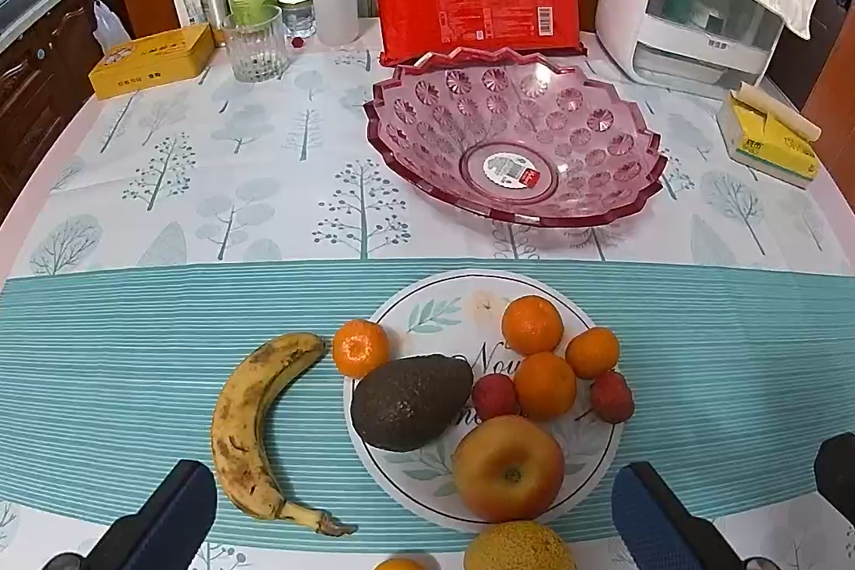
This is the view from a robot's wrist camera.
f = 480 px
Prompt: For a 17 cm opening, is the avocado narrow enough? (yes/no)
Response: yes

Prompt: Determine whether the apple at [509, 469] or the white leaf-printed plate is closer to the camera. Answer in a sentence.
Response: The apple is nearer.

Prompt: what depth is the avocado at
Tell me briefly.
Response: Somewhere near 28.2 cm.

